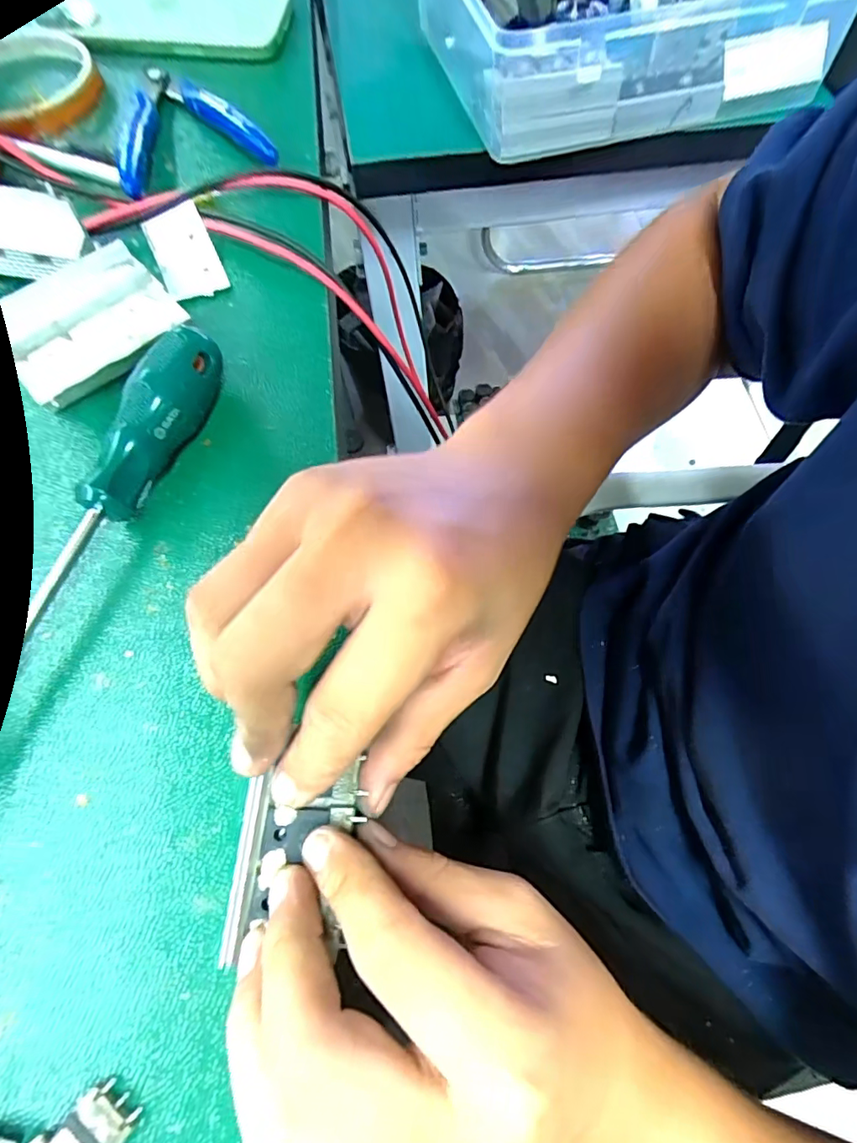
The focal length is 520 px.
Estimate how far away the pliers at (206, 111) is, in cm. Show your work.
Opposite edges: (114, 151), (278, 151)
Real size parallel to the image plane ≈ 8.9 cm
Size in pixels = 278 - 114 = 164 px
Distance from the camera = focal length · real size / size in pixels = 520 · 8.9 / 164 = 28.2 cm
